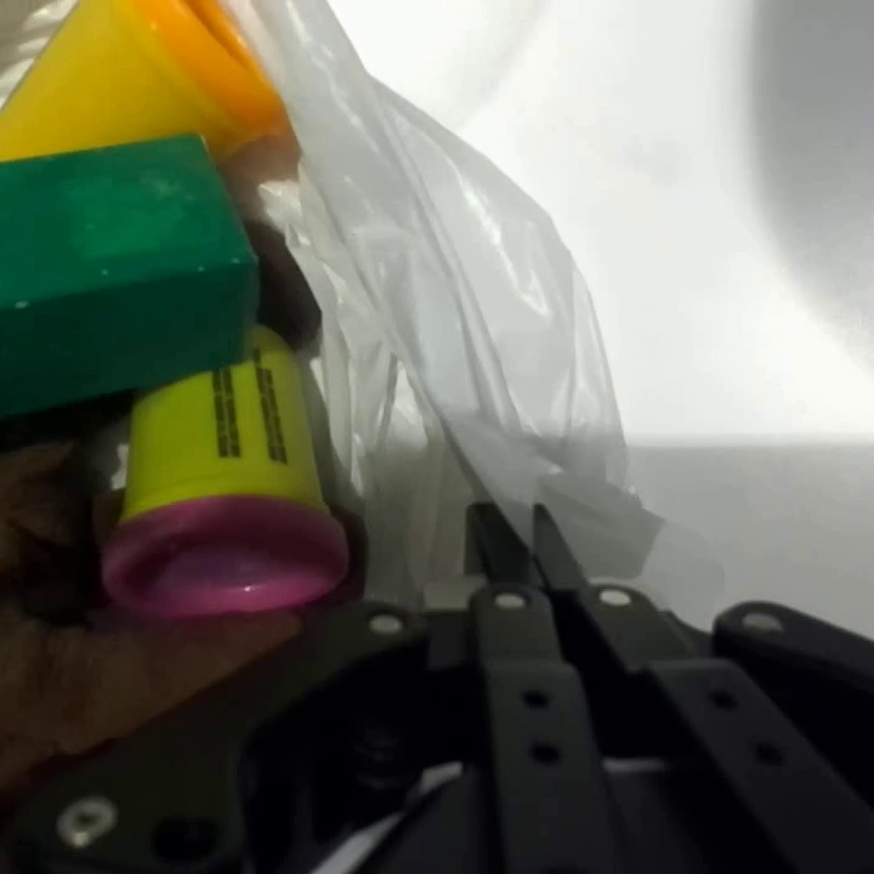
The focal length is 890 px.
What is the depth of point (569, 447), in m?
0.205
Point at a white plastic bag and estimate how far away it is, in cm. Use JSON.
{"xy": [460, 368], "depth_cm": 18.5}
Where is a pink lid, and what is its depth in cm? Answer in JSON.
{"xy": [228, 554], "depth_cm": 18.1}
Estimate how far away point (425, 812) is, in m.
0.090
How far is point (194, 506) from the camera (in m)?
0.171
